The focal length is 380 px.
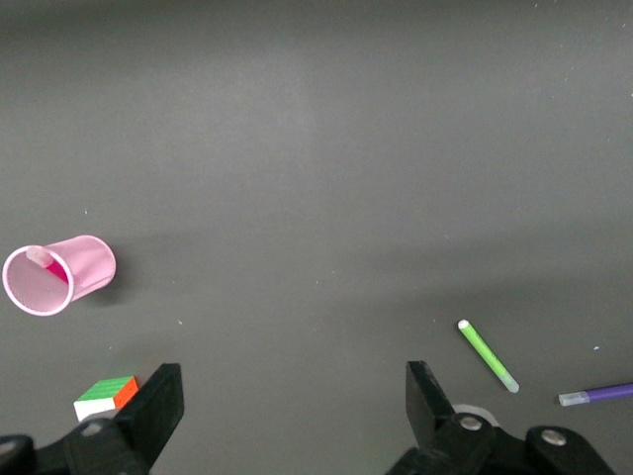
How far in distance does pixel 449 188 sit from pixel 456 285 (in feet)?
0.438

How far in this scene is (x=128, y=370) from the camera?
0.586 m

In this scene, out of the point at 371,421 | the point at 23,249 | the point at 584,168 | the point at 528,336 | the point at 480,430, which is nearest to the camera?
the point at 480,430

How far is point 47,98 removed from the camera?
1.710 ft

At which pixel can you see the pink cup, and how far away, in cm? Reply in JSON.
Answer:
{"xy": [89, 263], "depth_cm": 49.6}

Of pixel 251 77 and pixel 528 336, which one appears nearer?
pixel 251 77

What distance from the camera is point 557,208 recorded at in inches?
19.71

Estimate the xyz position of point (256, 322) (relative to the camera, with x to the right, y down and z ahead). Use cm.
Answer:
(-9.1, 11.7, 55.7)

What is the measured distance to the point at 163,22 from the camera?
1.621 feet

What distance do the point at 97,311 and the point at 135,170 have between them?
0.725 ft

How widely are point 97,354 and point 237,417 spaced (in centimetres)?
23.6

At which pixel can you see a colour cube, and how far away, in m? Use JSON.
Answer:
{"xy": [106, 397], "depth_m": 0.528}

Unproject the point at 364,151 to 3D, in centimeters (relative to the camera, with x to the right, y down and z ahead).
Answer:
(5.9, -11.8, 50.5)

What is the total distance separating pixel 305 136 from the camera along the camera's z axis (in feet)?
1.663

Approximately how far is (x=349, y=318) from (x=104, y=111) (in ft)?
1.453

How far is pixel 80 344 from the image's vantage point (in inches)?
22.98

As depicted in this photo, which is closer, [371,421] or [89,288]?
[89,288]

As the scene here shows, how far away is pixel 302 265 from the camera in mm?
538

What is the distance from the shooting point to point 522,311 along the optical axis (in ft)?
1.730
